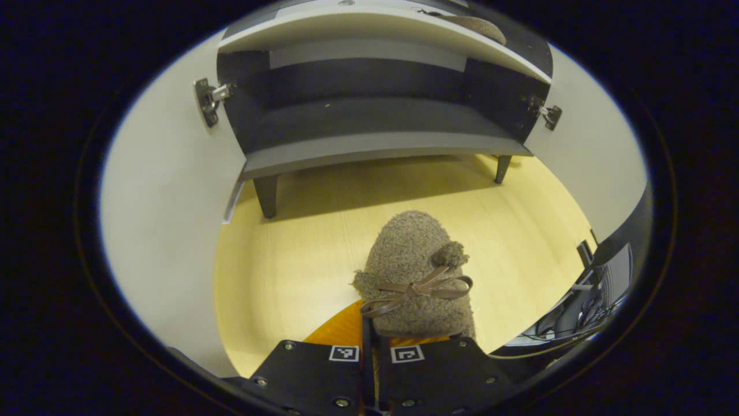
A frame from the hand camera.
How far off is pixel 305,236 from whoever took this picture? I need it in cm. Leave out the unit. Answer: 21.6
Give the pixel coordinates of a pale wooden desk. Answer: 289,260
